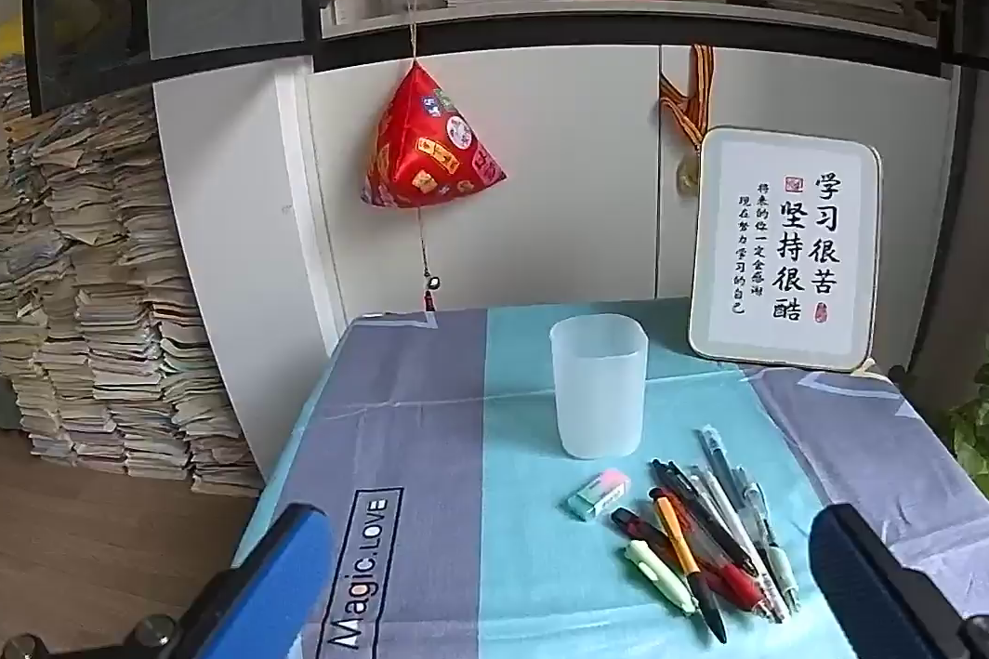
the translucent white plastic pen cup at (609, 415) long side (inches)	4
